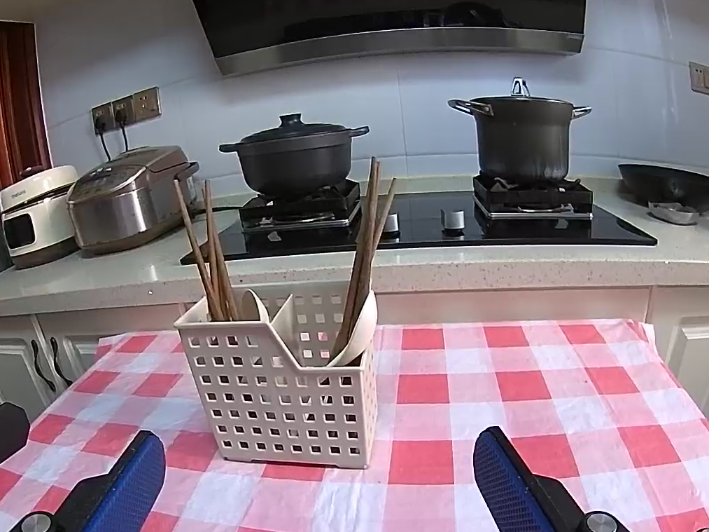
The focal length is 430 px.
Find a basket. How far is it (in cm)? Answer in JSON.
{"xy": [273, 404], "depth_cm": 35.1}
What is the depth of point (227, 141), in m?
1.123
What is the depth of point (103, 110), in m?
1.122
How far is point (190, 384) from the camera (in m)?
0.540
